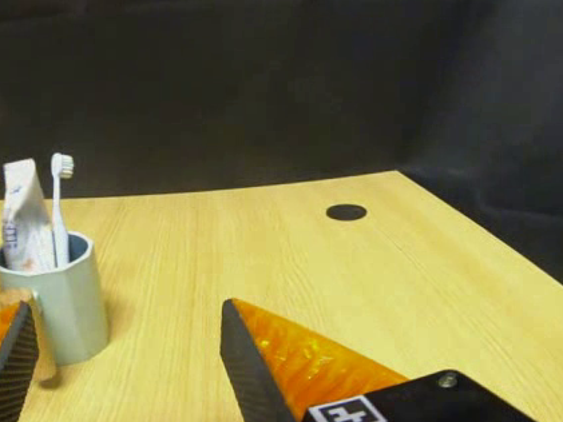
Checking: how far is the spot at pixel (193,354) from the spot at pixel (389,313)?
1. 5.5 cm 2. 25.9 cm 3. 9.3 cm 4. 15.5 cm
4
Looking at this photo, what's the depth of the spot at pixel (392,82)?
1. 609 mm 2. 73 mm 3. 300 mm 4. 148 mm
1
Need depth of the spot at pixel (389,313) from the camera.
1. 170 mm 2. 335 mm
2
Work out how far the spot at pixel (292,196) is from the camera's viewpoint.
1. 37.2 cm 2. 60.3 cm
2
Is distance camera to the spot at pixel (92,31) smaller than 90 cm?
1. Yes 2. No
1
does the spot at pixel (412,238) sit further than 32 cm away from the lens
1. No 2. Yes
2
